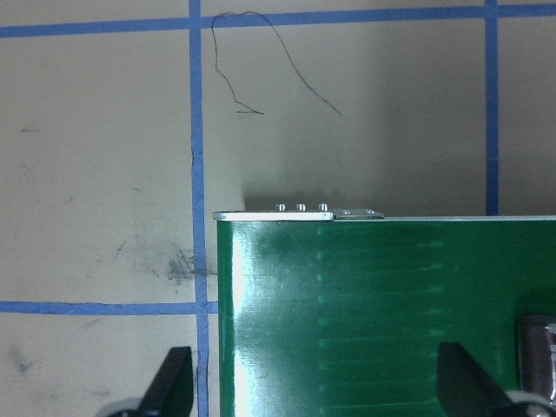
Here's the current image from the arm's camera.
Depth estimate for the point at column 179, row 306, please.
34.7 cm
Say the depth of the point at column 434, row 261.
26.8 cm
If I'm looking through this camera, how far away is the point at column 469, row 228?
26.6 cm
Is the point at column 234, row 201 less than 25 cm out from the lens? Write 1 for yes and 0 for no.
0
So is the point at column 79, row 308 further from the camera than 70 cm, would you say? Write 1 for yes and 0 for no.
0
